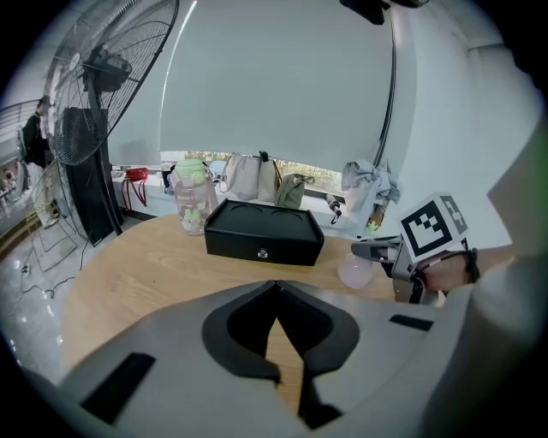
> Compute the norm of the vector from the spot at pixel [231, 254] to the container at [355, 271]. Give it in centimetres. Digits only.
25.8
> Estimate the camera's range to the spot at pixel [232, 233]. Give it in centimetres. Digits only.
24.0
